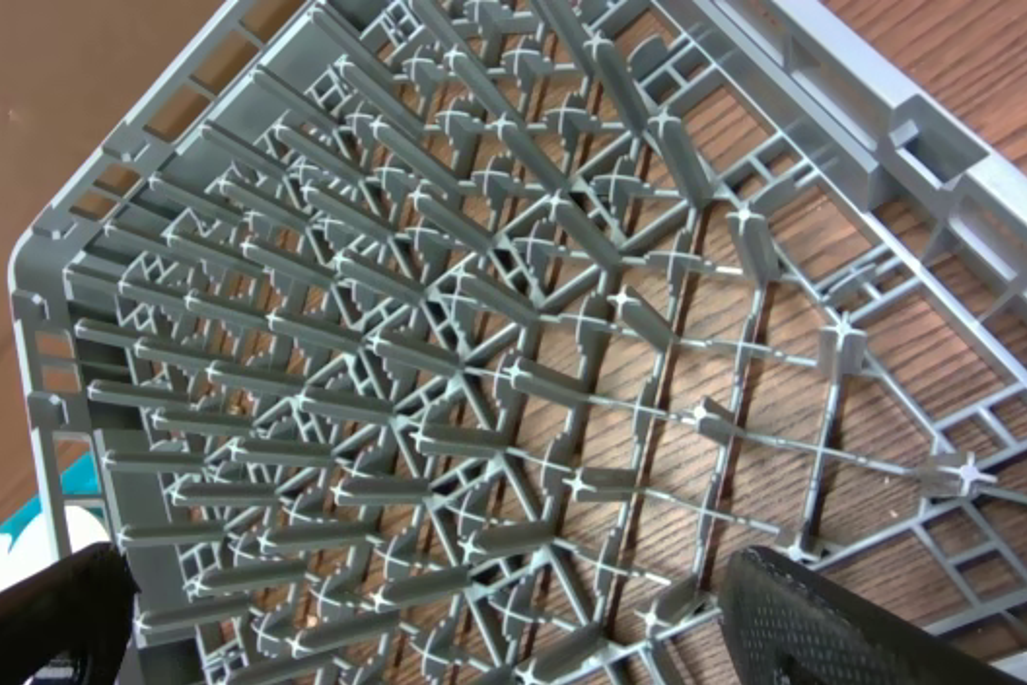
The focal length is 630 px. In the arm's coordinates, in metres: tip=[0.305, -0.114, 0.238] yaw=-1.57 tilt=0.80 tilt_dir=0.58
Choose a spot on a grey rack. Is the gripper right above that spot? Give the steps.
Grey rack: pixel (261, 275)
Going straight down, the gripper lands at: (677, 519)
Offset right in the picture ≈ -0.275 m
Offset up in the picture ≈ 0.164 m
Picture right, in the arm's axes = (cos(yaw), sin(yaw)) = (cos(-1.57), sin(-1.57)) = (0.001, -1.000)
Picture up, in the arm's axes = (-sin(yaw), cos(yaw)) = (1.000, 0.001)
Move = offset right · picture right + offset up · picture up = -0.275 · (0.001, -1.000) + 0.164 · (1.000, 0.001) = (0.164, 0.275) m
Target = tip + move = (0.305, -0.114) + (0.164, 0.275) = (0.469, 0.161) m
Distance to move = √(0.164² + 0.275²) = 0.320 m
Lined up (within 0.02 m)? 0.320 ≥ 0.02, so no
